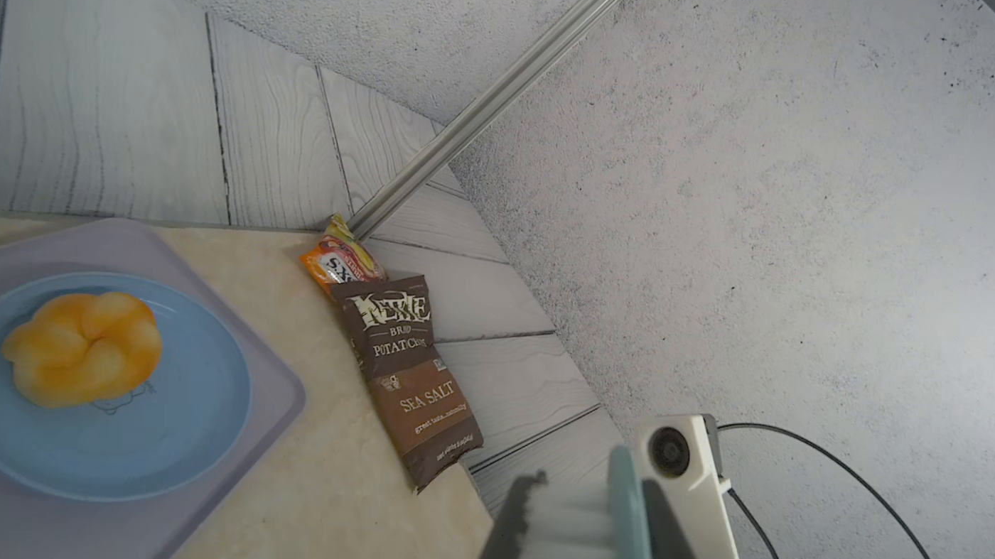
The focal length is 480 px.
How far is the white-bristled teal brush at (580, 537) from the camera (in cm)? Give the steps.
True span ≈ 1.9 cm
Edges: (521, 544), (648, 531)
Span in pixels = √((648 − 521)² + (544 − 531)²) = 128 px
Distance from the camera = focal length × true span ÷ span in pixels = 480 × 1.9 ÷ 128 = 7.1 cm
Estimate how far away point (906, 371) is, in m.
0.703
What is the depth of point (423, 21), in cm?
74.6
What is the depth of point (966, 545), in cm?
67.2
